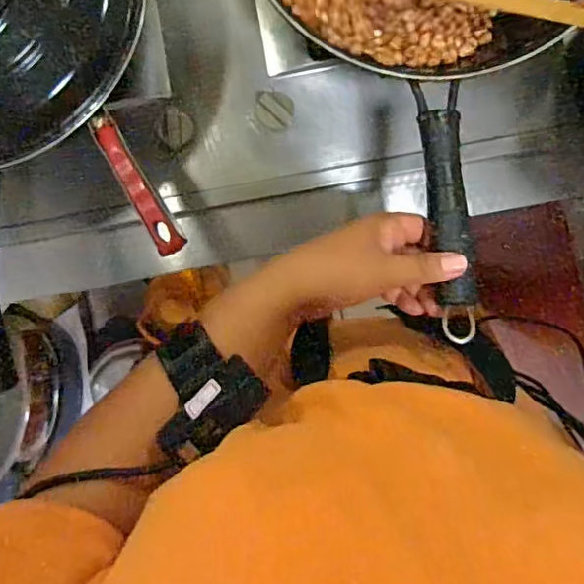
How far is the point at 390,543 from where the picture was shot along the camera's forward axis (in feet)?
0.920

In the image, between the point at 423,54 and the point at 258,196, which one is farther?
the point at 258,196

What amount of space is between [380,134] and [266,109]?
0.123 meters

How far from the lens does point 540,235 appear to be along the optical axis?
0.653m

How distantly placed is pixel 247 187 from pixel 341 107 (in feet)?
0.436

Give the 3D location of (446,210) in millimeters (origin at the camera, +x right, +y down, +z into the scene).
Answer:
(112, -63, 430)

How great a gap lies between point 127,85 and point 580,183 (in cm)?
48.7

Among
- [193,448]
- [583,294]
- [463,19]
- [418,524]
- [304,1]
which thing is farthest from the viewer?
[583,294]

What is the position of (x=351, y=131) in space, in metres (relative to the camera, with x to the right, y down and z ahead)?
(0.063, -0.173, 0.598)

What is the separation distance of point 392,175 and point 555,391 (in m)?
0.296

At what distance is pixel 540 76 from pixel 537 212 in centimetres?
14.8

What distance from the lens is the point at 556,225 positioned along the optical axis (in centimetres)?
64.3

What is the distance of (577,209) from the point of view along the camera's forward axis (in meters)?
0.630

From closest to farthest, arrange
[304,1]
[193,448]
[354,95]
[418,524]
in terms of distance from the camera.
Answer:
[418,524] → [193,448] → [304,1] → [354,95]

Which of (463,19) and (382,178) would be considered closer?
(463,19)

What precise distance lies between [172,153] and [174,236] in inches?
6.48

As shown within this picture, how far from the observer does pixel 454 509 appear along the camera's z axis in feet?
0.964

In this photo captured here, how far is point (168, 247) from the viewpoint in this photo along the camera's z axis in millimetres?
462

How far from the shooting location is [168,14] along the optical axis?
0.581m

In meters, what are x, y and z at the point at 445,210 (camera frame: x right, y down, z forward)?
(0.112, -0.063, 0.430)

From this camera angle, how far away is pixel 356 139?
0.600 metres

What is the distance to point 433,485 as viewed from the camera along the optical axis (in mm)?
304

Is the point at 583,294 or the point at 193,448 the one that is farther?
the point at 583,294
